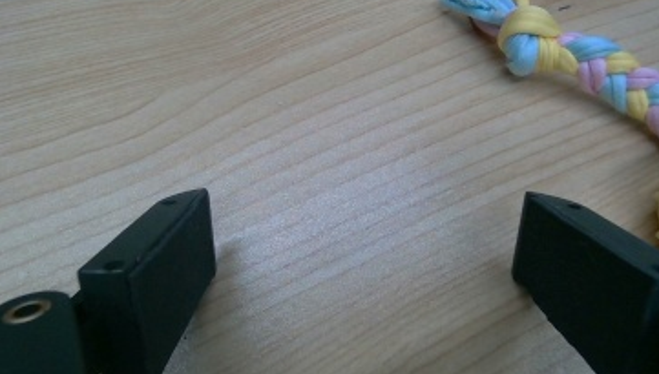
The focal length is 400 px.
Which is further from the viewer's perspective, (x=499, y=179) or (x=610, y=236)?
(x=499, y=179)

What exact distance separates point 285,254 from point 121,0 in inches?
4.86

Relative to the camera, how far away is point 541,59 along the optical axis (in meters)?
0.123

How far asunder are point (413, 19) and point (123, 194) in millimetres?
118

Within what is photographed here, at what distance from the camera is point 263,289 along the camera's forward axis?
10.0 cm

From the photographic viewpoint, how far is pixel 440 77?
135 millimetres

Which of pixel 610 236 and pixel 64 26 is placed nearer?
pixel 610 236

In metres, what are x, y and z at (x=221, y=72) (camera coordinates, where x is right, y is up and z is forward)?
(-0.037, 0.039, 0.135)

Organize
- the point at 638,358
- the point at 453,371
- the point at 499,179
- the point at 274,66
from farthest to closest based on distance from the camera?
the point at 274,66
the point at 499,179
the point at 453,371
the point at 638,358

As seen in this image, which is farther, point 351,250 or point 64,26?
point 64,26

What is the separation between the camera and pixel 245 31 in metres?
0.145

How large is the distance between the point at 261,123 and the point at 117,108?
4.8cm

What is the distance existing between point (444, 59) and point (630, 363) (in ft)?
0.346

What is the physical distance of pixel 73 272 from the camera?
4.00 inches

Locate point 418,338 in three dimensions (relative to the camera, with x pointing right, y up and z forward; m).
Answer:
(0.022, -0.037, 0.095)

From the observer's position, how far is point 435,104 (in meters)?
0.129

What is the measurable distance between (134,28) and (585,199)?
0.161 metres

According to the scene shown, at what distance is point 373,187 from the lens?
0.376 feet

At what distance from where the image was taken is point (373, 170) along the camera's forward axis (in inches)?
4.61

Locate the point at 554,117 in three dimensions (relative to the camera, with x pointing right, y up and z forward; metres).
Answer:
(0.072, 0.022, 0.127)

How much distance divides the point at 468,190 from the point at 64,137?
0.123 m

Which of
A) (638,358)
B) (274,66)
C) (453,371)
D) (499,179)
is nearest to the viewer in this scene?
(638,358)

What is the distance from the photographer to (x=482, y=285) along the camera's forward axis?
101 millimetres
